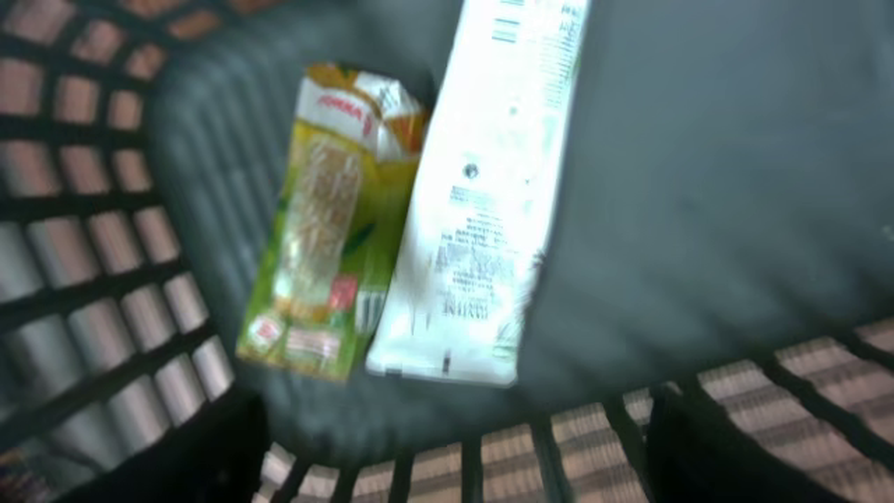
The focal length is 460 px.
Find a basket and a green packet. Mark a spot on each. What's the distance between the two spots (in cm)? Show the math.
Basket: at (150, 83), depth ≈ 21.1 cm
Green packet: at (330, 256), depth ≈ 19.3 cm
Difference across the image ≈ 12.1 cm
Depth difference = 21.1 − 19.3 = 1.8 cm
Straight-line distance = √(difference across the image² + depth difference²) = √(12.1² + 1.8²) = 12.2 cm
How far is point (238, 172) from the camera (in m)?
0.232
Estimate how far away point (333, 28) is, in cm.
21.7
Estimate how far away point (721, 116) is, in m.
0.212
